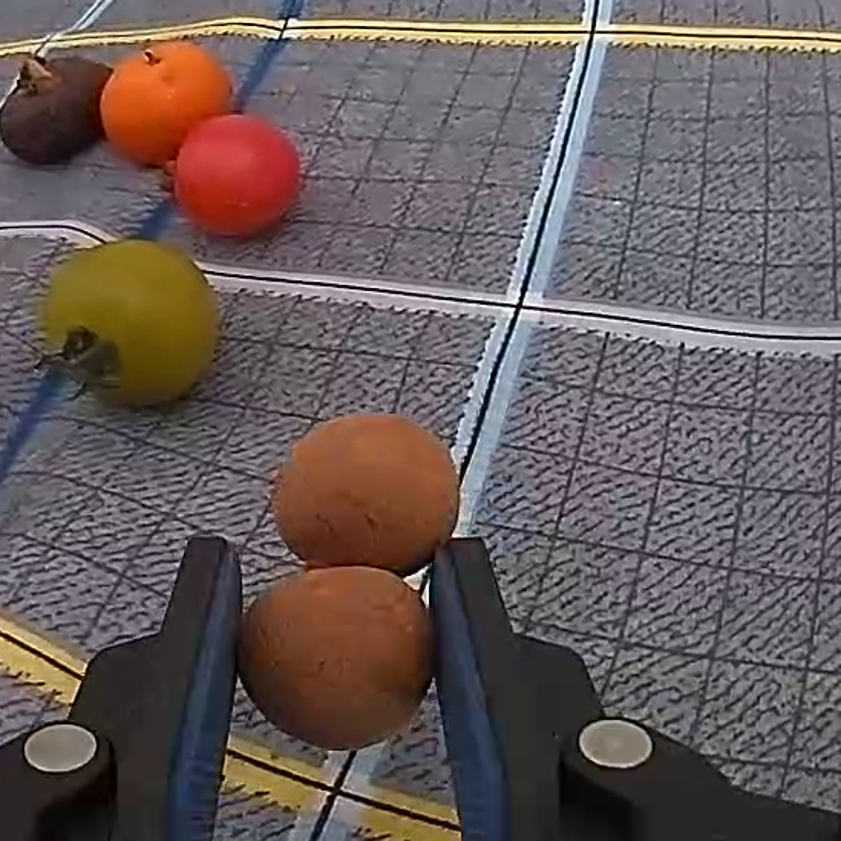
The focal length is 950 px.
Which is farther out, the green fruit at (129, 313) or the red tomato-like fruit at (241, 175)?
red tomato-like fruit

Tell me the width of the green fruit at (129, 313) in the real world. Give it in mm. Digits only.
38

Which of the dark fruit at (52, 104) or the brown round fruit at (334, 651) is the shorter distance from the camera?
brown round fruit

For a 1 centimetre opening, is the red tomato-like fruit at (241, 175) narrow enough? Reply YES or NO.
NO

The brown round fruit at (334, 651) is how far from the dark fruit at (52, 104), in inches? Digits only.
8.6

